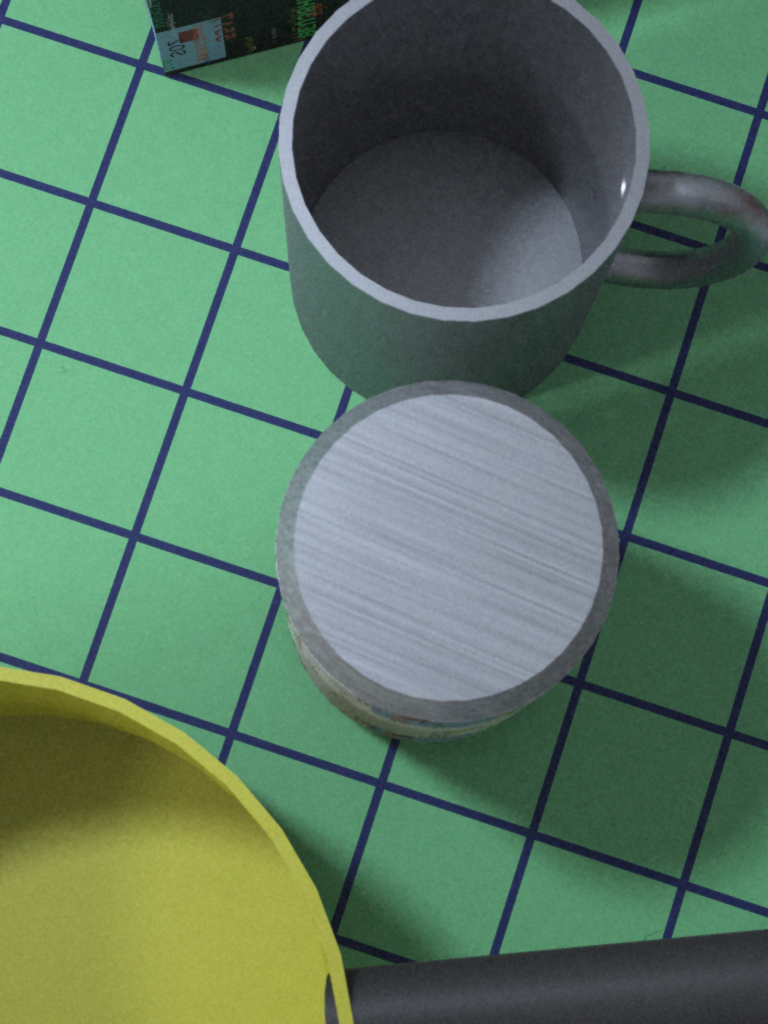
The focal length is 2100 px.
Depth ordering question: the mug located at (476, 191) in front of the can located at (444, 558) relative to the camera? no
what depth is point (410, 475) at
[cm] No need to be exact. 45 cm
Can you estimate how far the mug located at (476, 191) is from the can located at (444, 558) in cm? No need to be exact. 16 cm
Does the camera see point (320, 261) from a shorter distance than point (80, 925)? yes
